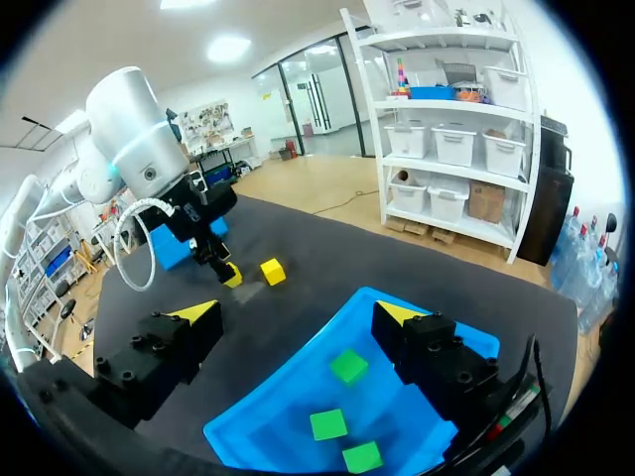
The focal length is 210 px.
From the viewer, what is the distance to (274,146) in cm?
449.4

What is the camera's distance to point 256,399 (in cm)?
13.9

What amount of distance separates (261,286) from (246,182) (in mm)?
3484

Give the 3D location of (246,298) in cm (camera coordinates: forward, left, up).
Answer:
(34.2, 10.1, -11.8)

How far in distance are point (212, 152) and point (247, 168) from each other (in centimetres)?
99.1

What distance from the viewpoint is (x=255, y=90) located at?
148.24 inches

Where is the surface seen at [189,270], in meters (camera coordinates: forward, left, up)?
(0.453, 0.283, -0.096)

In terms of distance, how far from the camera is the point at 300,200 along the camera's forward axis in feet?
7.913

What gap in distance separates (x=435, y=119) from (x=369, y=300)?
1.717 meters

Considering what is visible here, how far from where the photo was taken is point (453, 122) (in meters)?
1.144

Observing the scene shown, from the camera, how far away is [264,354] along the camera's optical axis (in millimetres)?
243

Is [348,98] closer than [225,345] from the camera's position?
No

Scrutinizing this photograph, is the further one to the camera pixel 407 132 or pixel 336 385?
pixel 407 132

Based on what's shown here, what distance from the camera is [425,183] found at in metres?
1.255

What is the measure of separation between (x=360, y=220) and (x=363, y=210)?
6.45 inches

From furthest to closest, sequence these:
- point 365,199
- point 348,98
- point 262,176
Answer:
point 262,176
point 348,98
point 365,199

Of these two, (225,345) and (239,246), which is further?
(239,246)

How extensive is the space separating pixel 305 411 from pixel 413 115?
1900 millimetres

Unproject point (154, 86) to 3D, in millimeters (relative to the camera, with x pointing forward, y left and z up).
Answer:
(2354, 2718, 2616)

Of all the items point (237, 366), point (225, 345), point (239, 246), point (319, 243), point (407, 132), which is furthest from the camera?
point (407, 132)

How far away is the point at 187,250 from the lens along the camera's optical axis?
0.494 metres

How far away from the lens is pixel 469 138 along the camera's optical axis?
2.710 feet

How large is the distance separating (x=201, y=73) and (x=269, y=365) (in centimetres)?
461.9
